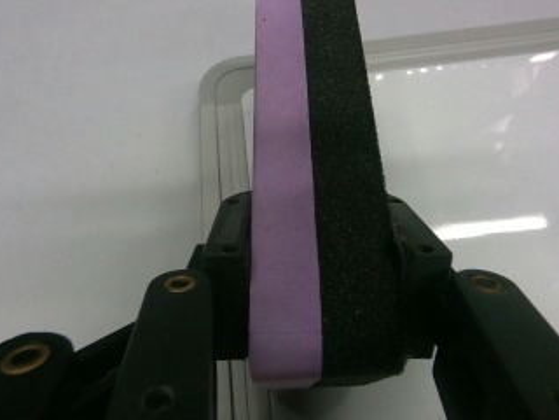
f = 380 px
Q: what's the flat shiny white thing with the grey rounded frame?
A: Looks like a whiteboard
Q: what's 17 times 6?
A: 102
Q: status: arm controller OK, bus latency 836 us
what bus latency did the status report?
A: It reported a bus latency of 836 us.
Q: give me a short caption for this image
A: A black gripper holds a purple and black block above a white surface.
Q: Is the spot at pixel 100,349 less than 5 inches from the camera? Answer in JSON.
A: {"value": true}
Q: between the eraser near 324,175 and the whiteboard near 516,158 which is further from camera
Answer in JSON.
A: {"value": "whiteboard"}
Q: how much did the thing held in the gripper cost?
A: Can't tell its price from a photo.
